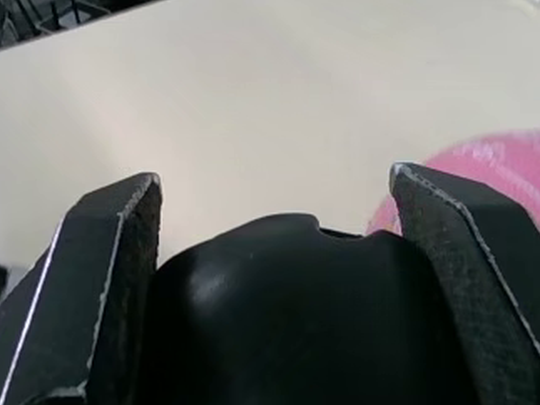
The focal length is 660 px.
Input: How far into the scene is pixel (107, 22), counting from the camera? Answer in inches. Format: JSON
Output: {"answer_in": 32.2}
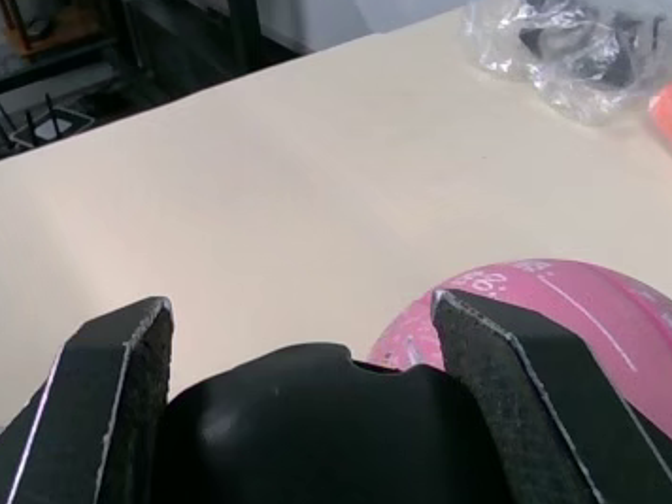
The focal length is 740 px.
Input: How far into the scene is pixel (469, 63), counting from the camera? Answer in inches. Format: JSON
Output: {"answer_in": 34.3}
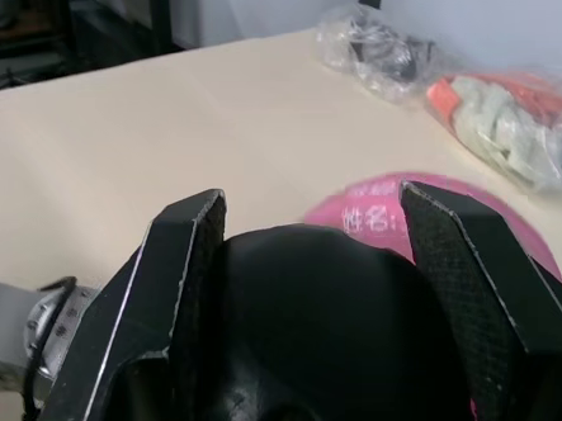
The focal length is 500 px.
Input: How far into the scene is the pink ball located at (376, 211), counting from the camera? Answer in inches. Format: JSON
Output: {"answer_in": 11.1}
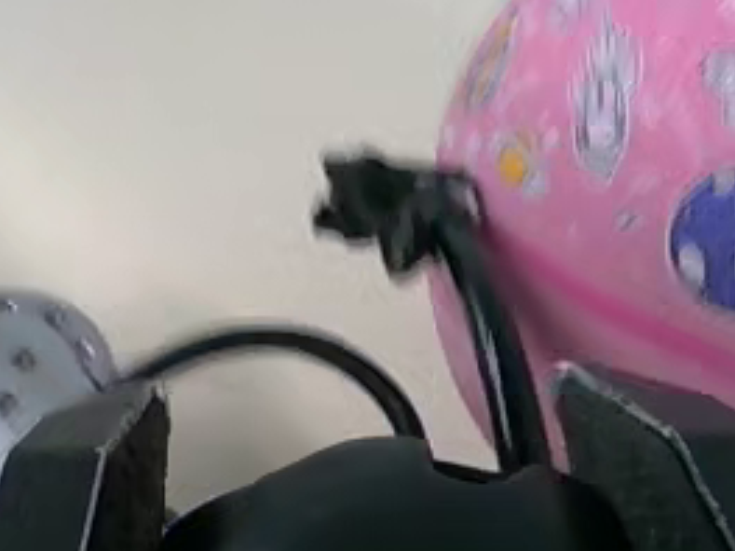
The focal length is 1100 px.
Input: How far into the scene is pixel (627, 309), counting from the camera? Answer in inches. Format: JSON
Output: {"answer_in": 8.4}
